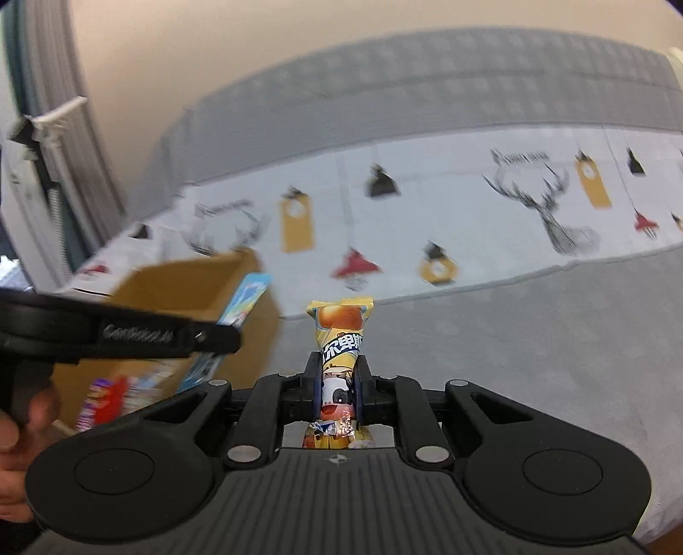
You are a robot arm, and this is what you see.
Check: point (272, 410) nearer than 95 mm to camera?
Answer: yes
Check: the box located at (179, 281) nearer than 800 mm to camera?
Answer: yes
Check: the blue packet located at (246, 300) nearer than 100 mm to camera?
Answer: no
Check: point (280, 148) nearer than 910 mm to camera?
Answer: yes
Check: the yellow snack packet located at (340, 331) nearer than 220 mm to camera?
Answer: yes
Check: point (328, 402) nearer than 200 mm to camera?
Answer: yes
